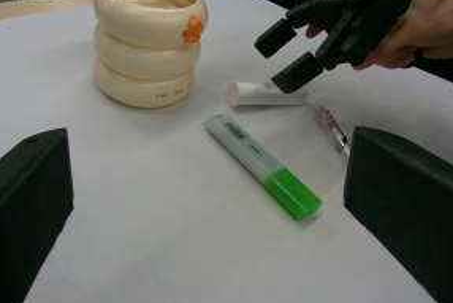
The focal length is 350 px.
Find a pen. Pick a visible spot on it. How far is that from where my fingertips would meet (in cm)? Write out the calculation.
Where the fingertips would meet: pixel (211, 143), depth ≈ 11.4 cm
Pen: pixel (284, 186), depth ≈ 26.5 cm
Forward = object depth − fingertip depth = 26.5 − 11.4 = 15.1 cm
Right of the fingertips ≈ 6.9 cm
Down from the fingertips ≈ 4.3 cm
Straight-line distance = √(forward² + right² + down²) = √(15.1² + 6.9² + 4.3²) = 17.1 cm
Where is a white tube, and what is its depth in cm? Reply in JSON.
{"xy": [246, 92], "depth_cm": 35.1}
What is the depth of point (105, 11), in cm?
28.4
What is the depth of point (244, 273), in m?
0.220
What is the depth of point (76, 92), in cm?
33.6
